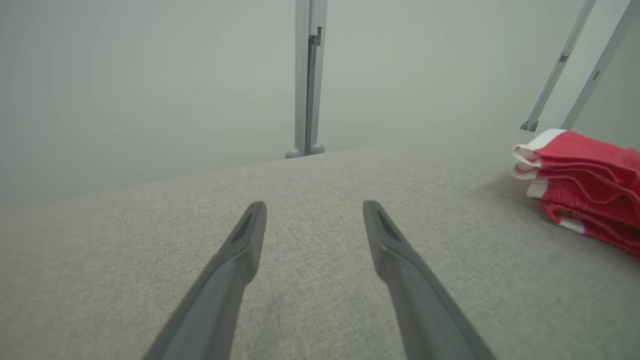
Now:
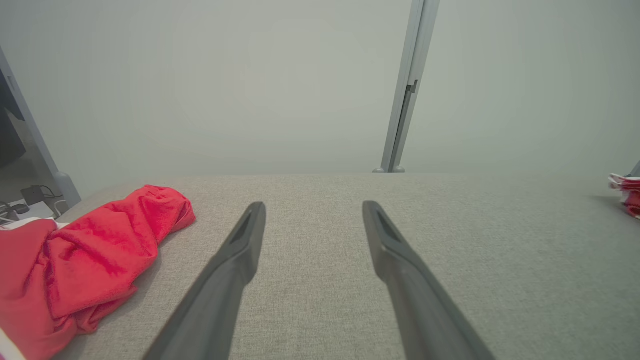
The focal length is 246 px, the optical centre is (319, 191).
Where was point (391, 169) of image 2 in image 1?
[308, 149]
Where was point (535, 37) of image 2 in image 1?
out of view
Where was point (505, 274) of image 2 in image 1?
[531, 328]
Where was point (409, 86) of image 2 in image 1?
[312, 36]
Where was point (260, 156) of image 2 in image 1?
[111, 158]
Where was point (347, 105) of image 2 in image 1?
[232, 67]
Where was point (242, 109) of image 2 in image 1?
[55, 86]
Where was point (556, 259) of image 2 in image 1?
[570, 262]
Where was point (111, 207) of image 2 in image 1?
out of view
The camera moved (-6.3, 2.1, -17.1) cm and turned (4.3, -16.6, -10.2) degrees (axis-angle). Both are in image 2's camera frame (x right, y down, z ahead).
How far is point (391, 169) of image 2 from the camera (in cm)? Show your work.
Match in image 1: (308, 149)
Lens distortion: small
With the camera's turn undone = (308, 149) rotated by (-4.3, 16.6, 10.2) degrees = (386, 172)
Disparity in x = 386 - 391 = -5 px, too small to triangulate
Depth by eye ≈ 81.5 cm
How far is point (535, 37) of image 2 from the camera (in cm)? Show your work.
Match in image 1: out of view, so can't triangulate
Depth by eye ≈ 63.2 cm
